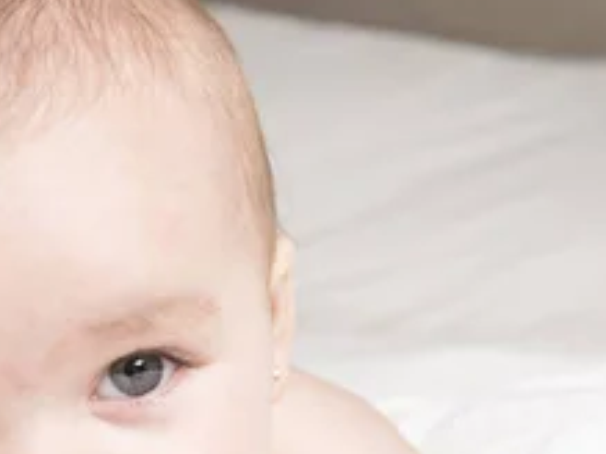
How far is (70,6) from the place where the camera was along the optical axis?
2.88 feet

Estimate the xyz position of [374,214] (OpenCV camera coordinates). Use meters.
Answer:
(0.08, -0.01, 2.38)

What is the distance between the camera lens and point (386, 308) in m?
2.23

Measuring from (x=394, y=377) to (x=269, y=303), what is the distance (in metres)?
0.68

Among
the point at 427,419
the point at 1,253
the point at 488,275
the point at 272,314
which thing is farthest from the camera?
the point at 488,275

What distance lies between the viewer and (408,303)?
2238 millimetres

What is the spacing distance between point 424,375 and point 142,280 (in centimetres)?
82

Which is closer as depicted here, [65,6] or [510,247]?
[65,6]

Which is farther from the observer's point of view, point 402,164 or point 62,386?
point 402,164

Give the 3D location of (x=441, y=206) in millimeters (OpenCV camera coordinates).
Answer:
(154, -23, 2381)

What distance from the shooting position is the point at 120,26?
0.88 metres

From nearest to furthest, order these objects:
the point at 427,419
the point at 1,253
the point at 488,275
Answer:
the point at 1,253, the point at 427,419, the point at 488,275

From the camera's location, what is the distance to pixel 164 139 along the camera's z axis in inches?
33.7

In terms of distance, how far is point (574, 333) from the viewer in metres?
2.11

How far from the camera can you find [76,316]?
2.63 ft

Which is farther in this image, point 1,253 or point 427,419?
point 427,419

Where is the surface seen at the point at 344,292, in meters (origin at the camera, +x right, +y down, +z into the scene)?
(0.04, 0.07, 2.25)

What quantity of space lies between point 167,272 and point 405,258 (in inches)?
57.9

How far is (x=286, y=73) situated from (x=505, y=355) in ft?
2.91

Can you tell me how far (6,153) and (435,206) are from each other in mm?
1594

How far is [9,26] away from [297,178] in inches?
61.4

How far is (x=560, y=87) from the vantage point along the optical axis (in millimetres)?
2548

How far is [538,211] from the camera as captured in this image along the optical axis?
2369mm
